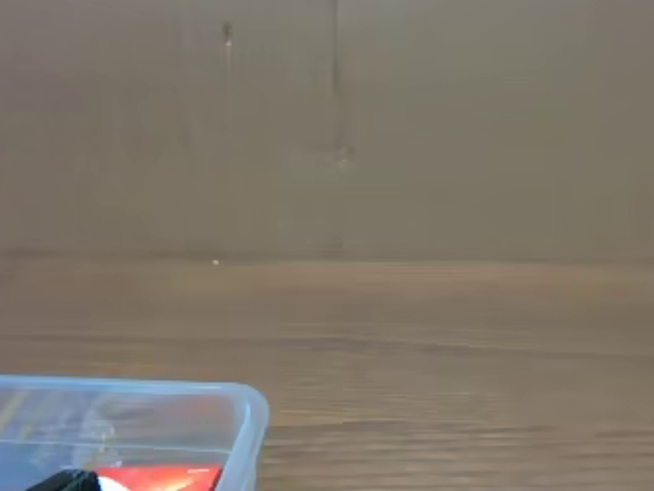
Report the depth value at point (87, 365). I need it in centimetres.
Approx. 49.7 centimetres.
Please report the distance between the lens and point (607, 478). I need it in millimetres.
Approx. 341 millimetres.
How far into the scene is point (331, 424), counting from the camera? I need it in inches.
Approx. 16.1 inches.
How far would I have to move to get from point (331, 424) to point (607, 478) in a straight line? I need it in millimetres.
Approx. 170 millimetres.
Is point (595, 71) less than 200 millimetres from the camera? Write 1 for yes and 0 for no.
0
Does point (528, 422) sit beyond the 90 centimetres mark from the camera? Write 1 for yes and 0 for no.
0
